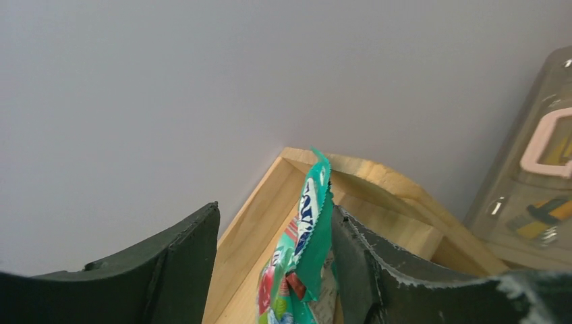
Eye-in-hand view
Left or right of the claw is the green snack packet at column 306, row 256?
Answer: right
